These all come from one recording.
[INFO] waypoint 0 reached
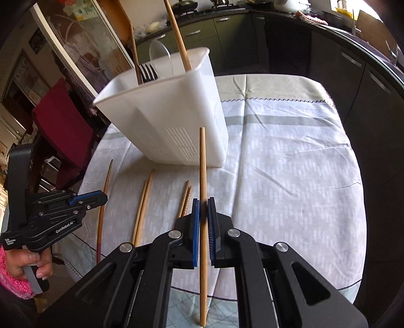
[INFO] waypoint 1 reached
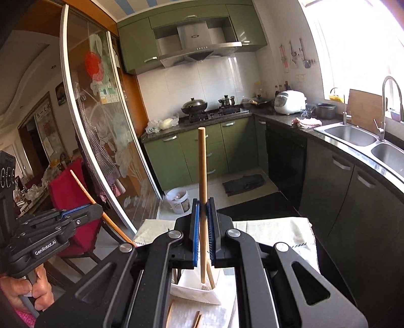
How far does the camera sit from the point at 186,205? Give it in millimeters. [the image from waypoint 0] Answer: Somewhere near 209 mm.
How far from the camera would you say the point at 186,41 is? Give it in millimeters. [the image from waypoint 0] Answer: About 1157 mm from the camera.
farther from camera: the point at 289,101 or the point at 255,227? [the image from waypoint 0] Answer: The farther one is the point at 289,101.
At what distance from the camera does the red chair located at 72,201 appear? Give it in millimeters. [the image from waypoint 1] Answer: Depth: 784 mm.
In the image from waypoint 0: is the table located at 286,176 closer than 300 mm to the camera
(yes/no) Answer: Yes
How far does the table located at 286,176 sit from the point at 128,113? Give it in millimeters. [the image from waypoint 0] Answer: Somewhere around 212 mm.
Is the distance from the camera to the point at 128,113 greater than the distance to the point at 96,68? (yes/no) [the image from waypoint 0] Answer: No
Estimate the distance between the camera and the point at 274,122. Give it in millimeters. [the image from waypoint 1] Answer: I'd say 1169 mm.
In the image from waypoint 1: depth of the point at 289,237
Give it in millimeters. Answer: The depth is 360 mm.
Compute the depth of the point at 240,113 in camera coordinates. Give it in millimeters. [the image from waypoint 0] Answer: That's 266 mm.
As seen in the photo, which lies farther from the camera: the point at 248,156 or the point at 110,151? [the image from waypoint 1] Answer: My answer is the point at 248,156.
